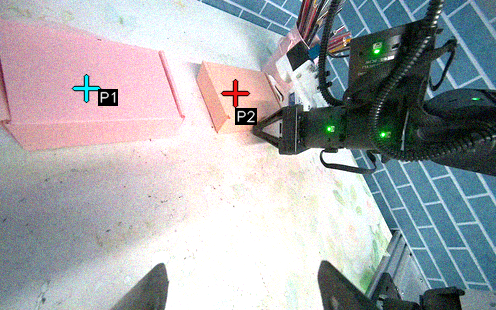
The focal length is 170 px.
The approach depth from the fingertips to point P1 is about 13.6 cm.
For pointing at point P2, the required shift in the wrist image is up.
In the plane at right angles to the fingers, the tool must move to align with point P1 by 15.7 cm left and 7.7 cm up.
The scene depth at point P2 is 30.4 cm.
